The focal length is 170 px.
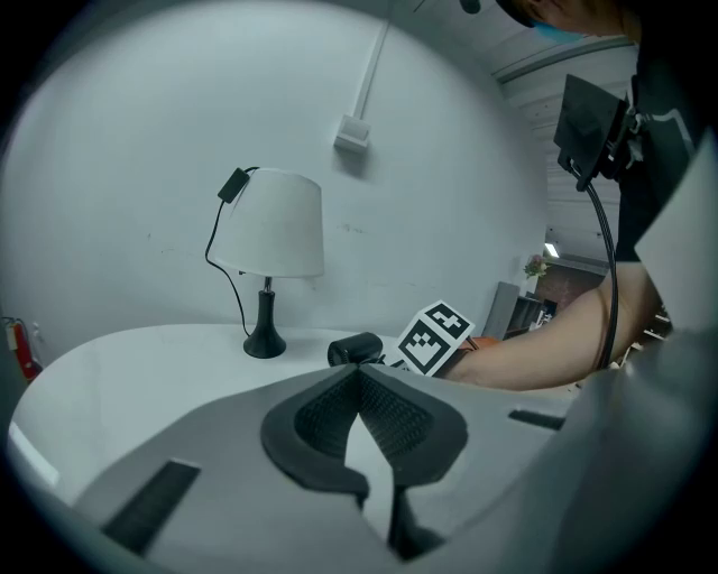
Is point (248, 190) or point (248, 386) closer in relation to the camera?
point (248, 190)

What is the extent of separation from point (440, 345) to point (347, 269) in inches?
14.62

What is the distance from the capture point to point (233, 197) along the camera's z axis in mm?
233

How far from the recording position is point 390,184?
481 millimetres

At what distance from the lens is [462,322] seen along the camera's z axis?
19.5 centimetres

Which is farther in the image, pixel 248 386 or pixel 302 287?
pixel 302 287

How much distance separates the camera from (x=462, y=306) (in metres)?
0.753

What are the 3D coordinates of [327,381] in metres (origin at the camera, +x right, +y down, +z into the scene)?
(-0.017, 0.051, 0.082)

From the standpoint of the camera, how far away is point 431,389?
0.239 feet

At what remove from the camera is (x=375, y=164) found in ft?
1.468

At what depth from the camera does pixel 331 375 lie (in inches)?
3.59

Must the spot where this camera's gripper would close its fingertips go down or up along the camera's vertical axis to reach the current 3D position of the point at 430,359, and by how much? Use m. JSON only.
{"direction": "down", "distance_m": 0.032}

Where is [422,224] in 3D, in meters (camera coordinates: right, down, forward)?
(0.222, -0.214, 0.556)

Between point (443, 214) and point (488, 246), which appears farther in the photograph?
point (488, 246)

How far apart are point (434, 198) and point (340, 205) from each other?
1.167 ft

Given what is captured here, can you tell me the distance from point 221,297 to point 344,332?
14.91 inches

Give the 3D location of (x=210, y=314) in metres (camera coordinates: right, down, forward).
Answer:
(-0.422, 0.083, 0.386)

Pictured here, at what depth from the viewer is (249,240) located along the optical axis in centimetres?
22.5

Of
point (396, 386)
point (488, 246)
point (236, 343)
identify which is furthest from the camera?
point (488, 246)

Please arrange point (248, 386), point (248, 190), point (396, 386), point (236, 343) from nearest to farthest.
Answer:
point (396, 386), point (248, 190), point (248, 386), point (236, 343)

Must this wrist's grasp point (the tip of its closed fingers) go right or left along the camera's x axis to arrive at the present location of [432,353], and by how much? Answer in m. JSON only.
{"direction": "right", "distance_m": 0.076}

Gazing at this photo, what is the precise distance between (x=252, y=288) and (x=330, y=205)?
0.312 meters

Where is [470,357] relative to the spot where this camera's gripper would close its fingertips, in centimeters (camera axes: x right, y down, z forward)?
(12.3, 3.1, 5.9)

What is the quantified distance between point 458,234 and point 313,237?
0.616 meters

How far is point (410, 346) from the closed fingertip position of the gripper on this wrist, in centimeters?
10.7

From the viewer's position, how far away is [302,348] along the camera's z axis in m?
0.402

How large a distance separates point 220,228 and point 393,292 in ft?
1.818
